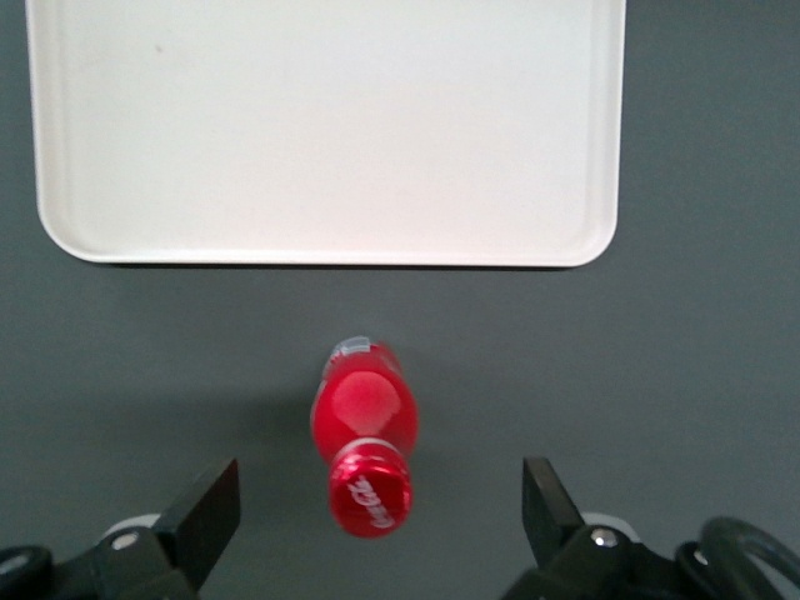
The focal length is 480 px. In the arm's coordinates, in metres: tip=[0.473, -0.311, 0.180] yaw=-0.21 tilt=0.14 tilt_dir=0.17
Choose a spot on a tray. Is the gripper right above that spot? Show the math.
Tray: at (323, 131)
Where the gripper would land: (375, 466)
Offset right in the picture: about -0.020 m
Offset up in the picture: about 0.152 m
Picture right, in the arm's axes = (cos(yaw), sin(yaw)) = (cos(-0.21), sin(-0.21)) = (0.978, -0.208)
Picture up, in the arm's axes = (-sin(yaw), cos(yaw)) = (0.208, 0.978)
Move = offset right * picture right + offset up * picture up = -0.020 * (0.978, -0.208) + 0.152 * (0.208, 0.978) = (0.012, 0.153) m
Goal = tip + move = (0.473, -0.311) + (0.012, 0.153) = (0.485, -0.158) m
Length of the move = sqrt(0.012^2 + 0.153^2) = 0.153 m
Lined up (within 0.02 m)? 0.153 >= 0.02, so no
